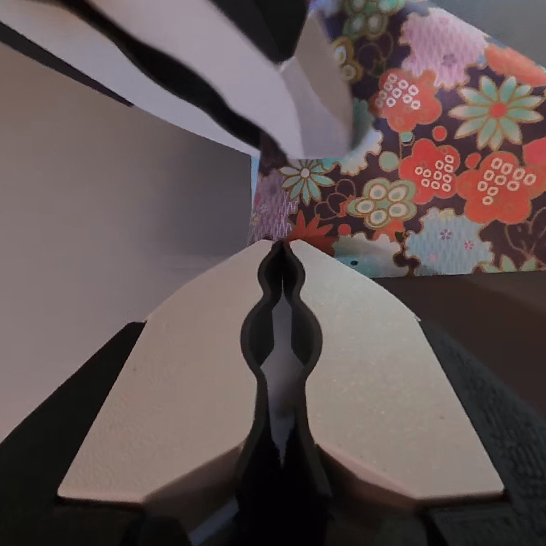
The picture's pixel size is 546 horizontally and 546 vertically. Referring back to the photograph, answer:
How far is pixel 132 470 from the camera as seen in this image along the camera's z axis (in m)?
0.067

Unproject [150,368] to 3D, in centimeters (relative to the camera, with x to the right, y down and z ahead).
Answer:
(-2.2, 1.8, 8.4)

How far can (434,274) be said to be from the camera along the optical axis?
0.443 ft

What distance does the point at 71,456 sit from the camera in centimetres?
6.9

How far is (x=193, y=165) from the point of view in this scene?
0.164 meters

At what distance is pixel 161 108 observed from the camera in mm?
135

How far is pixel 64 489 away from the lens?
64 mm

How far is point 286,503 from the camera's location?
128 millimetres

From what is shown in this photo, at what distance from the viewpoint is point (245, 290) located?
105mm

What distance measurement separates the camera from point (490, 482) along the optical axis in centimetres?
6.3
